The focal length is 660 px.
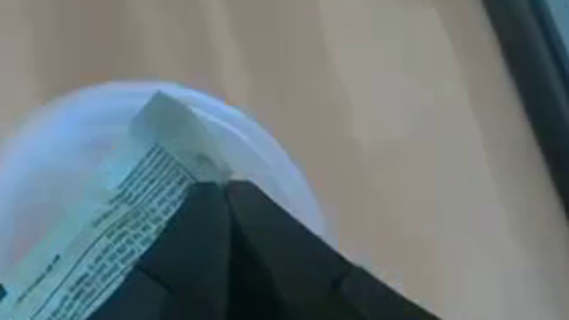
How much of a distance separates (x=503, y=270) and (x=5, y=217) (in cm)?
24.5

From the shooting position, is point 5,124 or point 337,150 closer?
point 5,124

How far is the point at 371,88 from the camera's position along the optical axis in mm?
335

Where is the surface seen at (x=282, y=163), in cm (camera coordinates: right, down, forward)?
(-0.2, 0.1, 20.8)

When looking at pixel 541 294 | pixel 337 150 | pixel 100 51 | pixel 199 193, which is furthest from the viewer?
pixel 541 294

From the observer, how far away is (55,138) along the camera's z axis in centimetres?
18.3

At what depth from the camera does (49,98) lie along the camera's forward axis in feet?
0.86

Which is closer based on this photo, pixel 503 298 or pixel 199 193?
pixel 199 193

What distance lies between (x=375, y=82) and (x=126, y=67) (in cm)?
12.5

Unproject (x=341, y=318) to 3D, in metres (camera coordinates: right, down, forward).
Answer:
(0.005, 0.015, 0.067)

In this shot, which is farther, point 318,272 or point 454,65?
point 454,65

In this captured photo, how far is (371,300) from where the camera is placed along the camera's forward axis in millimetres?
71

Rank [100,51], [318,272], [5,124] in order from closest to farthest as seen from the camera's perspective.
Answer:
[318,272], [5,124], [100,51]

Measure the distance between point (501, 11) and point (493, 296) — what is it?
14.7 centimetres

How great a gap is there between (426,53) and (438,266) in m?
0.11

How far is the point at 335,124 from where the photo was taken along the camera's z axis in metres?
0.32

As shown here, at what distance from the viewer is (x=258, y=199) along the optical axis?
9.9 centimetres

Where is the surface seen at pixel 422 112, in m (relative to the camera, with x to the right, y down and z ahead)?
(0.065, -0.024, 0.344)

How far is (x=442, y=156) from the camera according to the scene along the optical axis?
0.34 meters

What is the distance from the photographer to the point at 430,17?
361mm

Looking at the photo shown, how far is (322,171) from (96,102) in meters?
0.14

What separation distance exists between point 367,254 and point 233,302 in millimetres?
228

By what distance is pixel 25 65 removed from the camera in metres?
0.26
